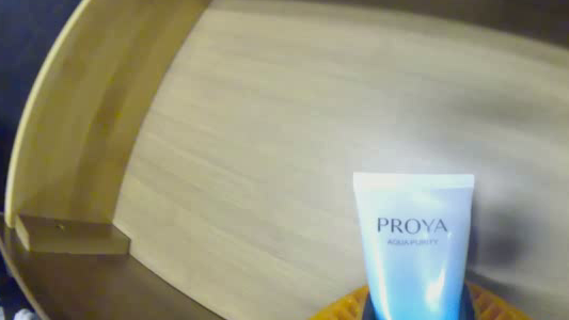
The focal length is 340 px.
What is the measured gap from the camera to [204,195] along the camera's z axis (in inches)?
8.58

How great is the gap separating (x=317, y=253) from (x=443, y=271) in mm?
78

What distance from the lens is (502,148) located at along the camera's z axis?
0.149 m

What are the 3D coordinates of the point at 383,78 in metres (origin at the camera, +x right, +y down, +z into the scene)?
(0.055, -0.054, 0.186)

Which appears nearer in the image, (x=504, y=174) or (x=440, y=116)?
(x=504, y=174)

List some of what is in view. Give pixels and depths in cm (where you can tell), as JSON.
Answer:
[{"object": "pale blue tube", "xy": [414, 267], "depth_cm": 11.5}, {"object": "pulled-out drawer", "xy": [81, 85]}]

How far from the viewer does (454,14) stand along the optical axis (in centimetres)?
17.8

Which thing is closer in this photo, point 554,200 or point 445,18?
point 554,200

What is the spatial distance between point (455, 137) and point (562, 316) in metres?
0.127

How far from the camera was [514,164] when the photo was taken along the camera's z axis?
5.68 inches

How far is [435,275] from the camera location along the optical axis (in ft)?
0.370

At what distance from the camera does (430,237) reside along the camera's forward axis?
11.3 cm

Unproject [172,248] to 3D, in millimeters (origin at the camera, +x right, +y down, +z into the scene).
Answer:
(-83, 66, 221)

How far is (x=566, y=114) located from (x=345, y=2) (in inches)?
6.58

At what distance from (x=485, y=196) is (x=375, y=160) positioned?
6.1 cm

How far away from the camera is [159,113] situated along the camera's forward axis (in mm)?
257

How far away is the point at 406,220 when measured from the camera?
116 millimetres
